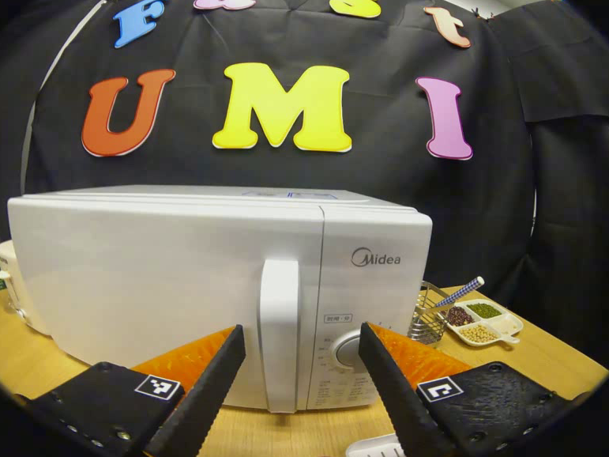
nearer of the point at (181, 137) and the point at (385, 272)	the point at (385, 272)
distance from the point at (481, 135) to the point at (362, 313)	73.2 cm
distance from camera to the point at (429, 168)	56.7 cm
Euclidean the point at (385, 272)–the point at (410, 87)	65.0 cm
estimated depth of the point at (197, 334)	15.1 cm
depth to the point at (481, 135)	56.1 cm
